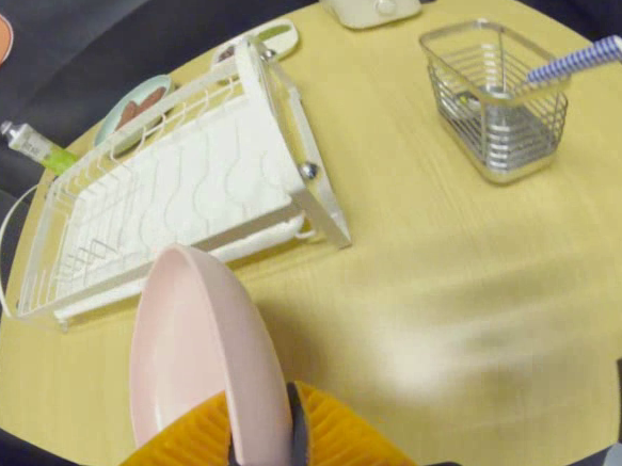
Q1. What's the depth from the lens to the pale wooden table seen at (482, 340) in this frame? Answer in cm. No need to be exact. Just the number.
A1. 18

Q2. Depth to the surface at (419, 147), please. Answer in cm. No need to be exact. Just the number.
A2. 27

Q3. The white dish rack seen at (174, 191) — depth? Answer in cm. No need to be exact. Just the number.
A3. 38

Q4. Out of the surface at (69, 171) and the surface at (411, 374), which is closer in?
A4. surface at (411, 374)

